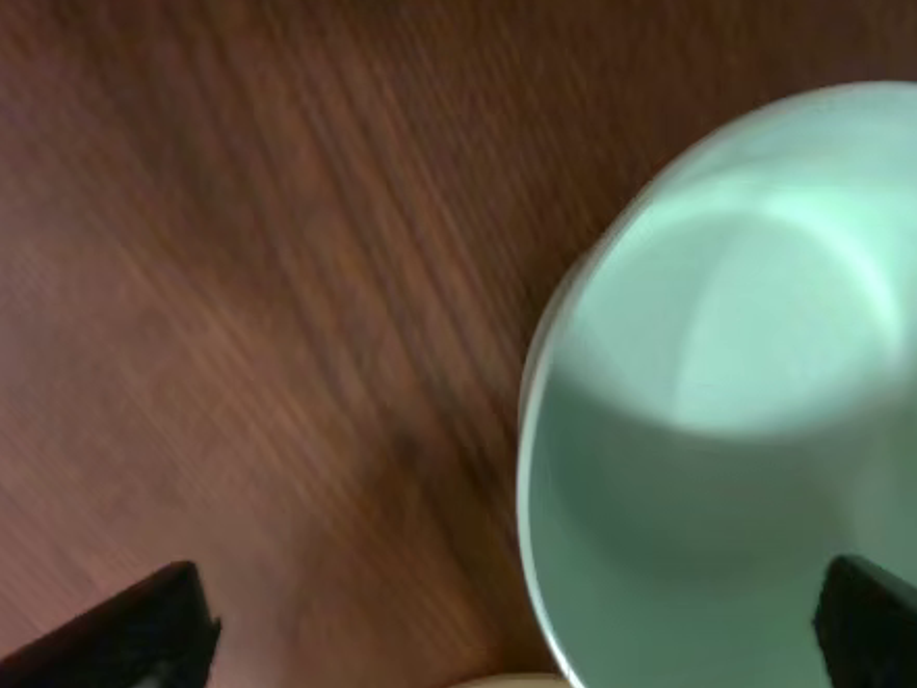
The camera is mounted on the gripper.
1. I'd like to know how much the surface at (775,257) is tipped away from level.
~7°
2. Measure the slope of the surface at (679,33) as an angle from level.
~0°
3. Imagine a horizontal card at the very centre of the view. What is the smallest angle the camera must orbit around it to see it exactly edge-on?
~79°
